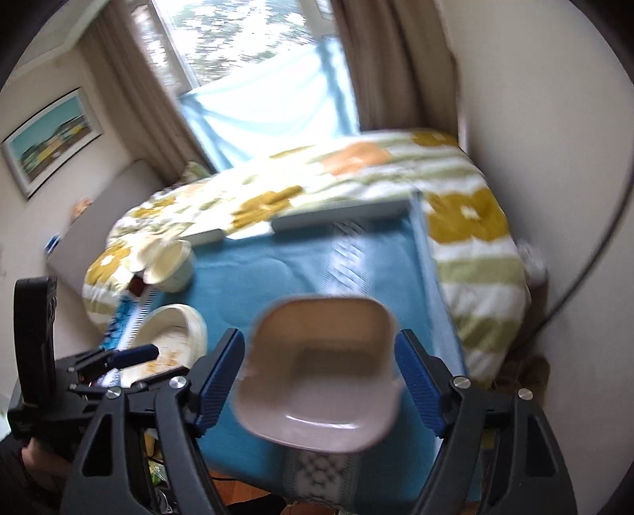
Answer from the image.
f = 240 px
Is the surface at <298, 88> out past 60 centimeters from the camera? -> yes
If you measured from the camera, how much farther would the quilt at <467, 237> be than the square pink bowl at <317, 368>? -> 27.0 centimeters
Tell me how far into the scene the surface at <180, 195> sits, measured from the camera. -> 124.5 centimeters
